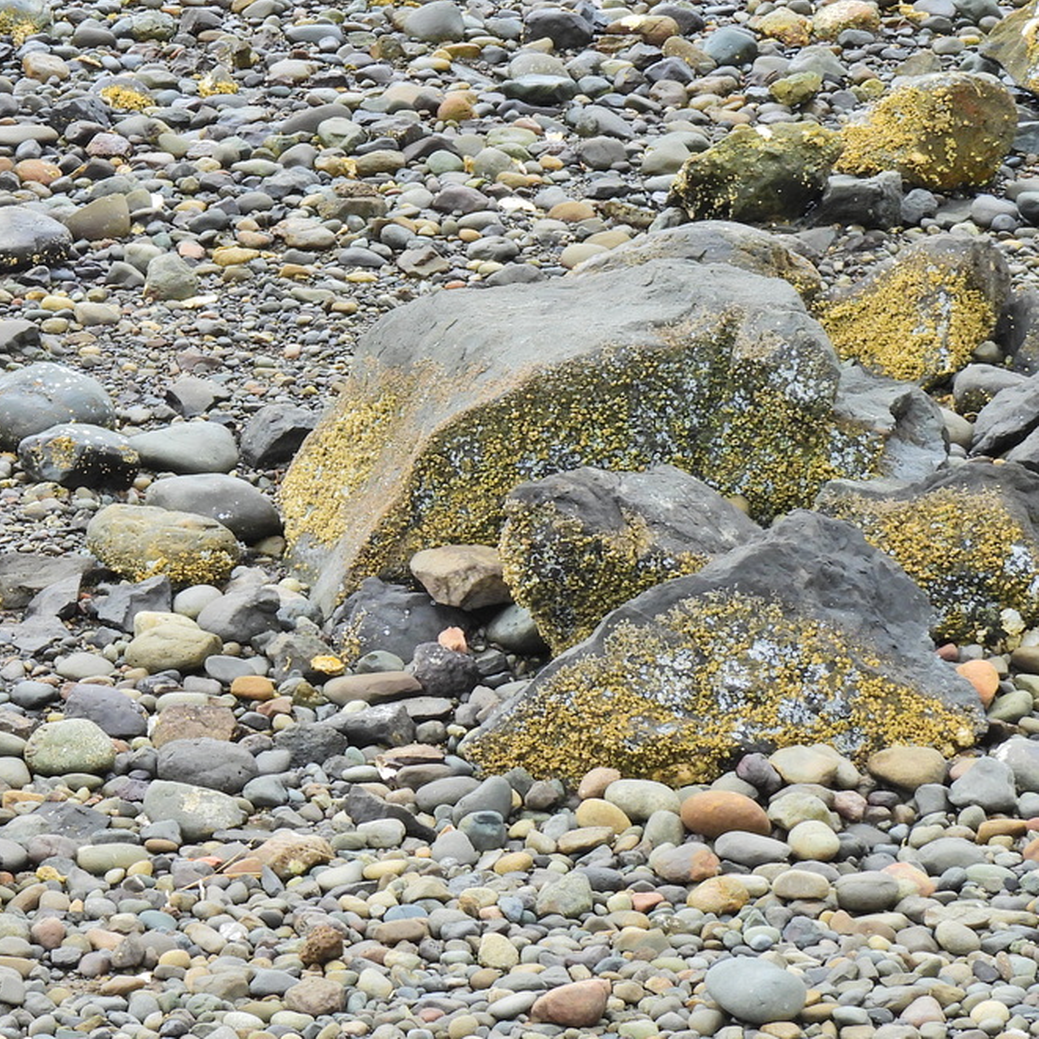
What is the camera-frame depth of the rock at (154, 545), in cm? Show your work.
Opposite edges: (86, 536), (239, 557)
Real size across the view ~ 25.4 cm
Size in the image = sqrt((239 - 86)**2 + (557 - 536)**2) = 154 px
Focal length ~ 9880 px
Distance = focal length * real size / size in the image = 9880 * 25.4 / 154 = 1629.6 cm
